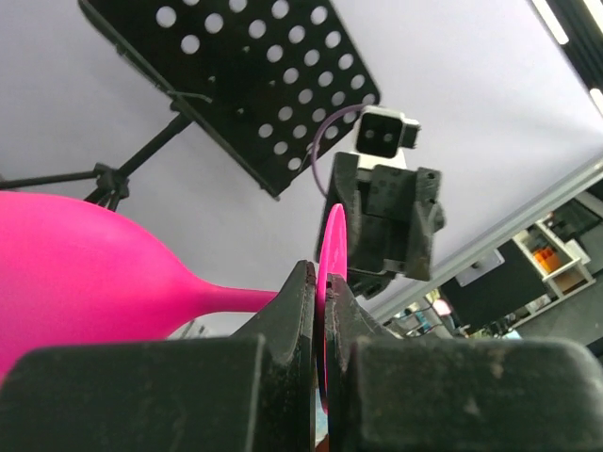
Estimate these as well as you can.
The surface at (524,290) is how far from the camera?
A. 314.4 cm
B. 166.7 cm
C. 592.9 cm
D. 88.4 cm
D

What distance separates the surface at (575,37) from the camera?
A. 315.7 cm
B. 528.4 cm
A

How far off is the surface at (385,88) from whoever took this picture?
A. 71.8 cm
B. 134.0 cm
A

Give the 3D distance separating the surface at (524,290) and the surface at (597,167).
A. 52.3 cm
B. 32.0 cm
C. 19.6 cm
D. 12.0 cm
B

How much distance separates the camera from the surface at (597,167)?
A. 69.0 cm
B. 101.6 cm
A

How far are the surface at (497,170) and the surface at (575,37) from each other?
A. 667.1 cm
B. 338.5 cm
B

dist the surface at (385,88) to the surface at (118,248)?
A. 13.9 cm
B. 30.2 cm
C. 65.6 cm
C

